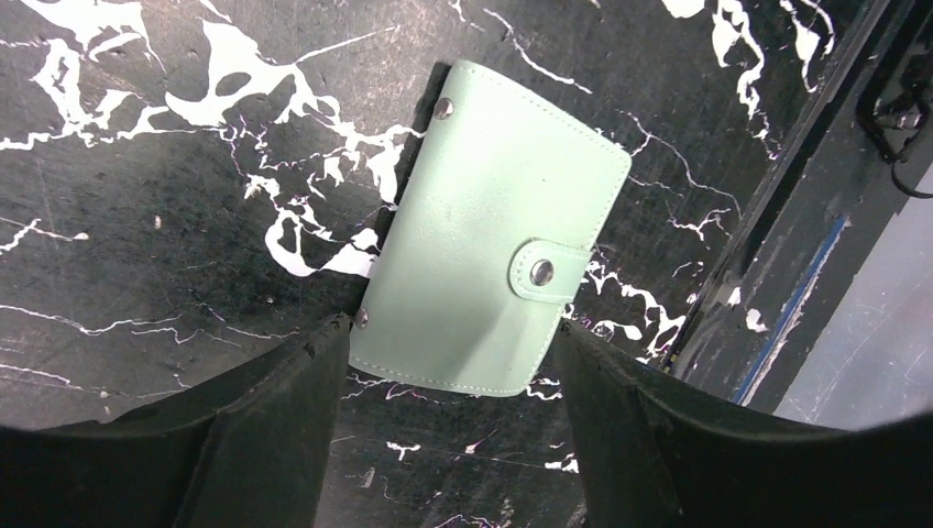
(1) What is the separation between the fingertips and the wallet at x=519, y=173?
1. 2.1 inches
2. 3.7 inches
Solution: 1.
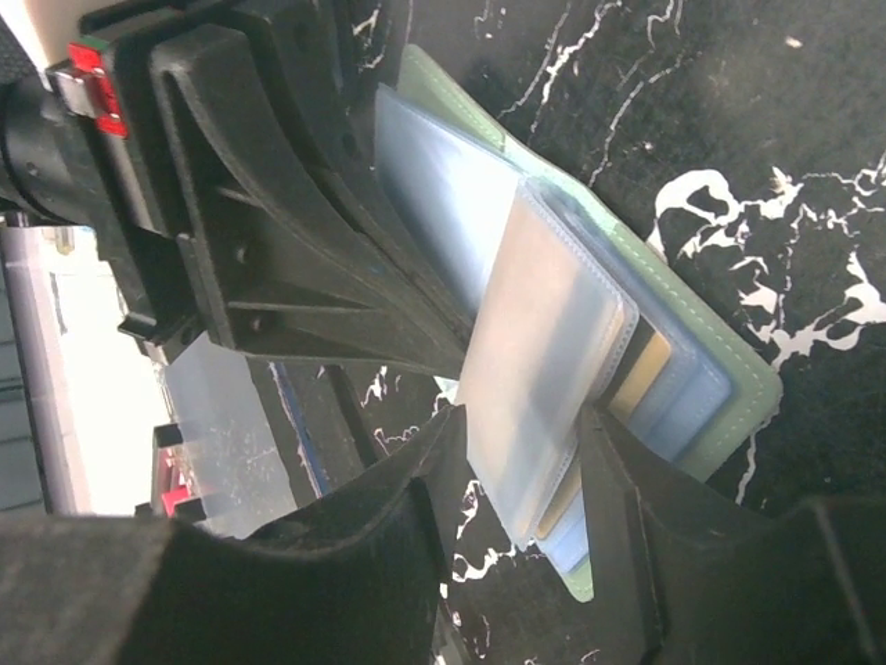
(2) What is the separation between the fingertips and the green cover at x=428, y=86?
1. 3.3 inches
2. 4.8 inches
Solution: 2.
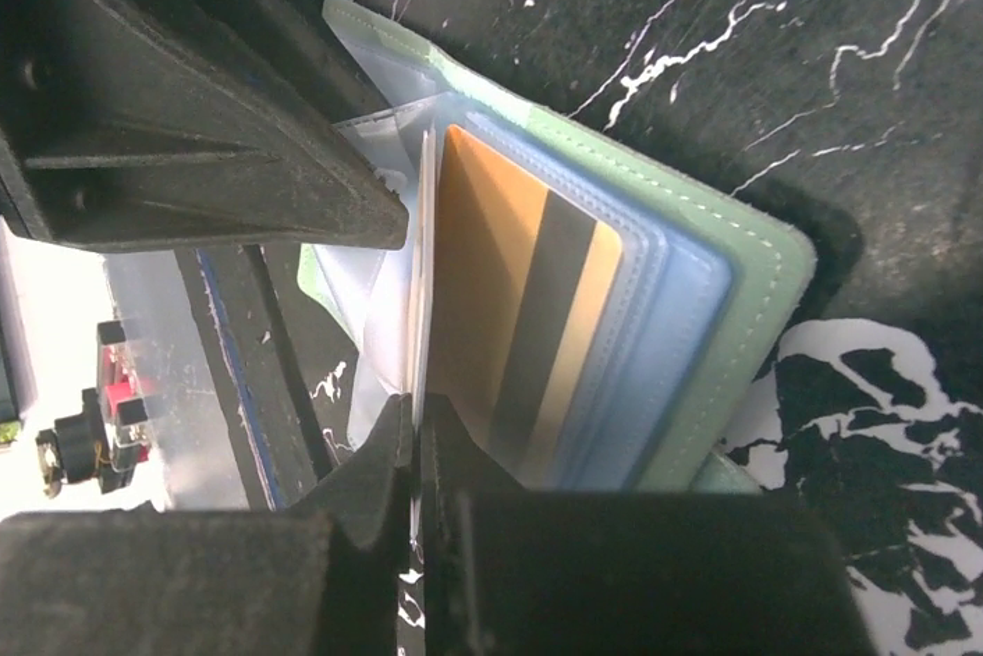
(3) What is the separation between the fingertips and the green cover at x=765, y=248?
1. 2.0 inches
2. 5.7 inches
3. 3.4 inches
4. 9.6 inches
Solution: 3.
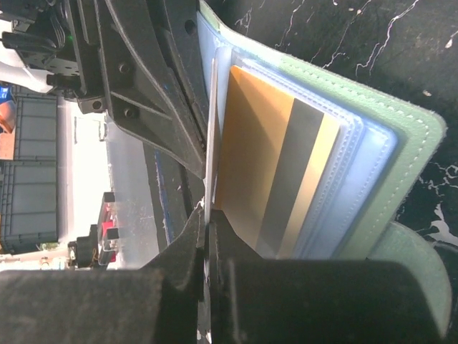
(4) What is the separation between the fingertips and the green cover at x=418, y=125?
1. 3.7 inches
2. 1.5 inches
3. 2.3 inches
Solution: 1.
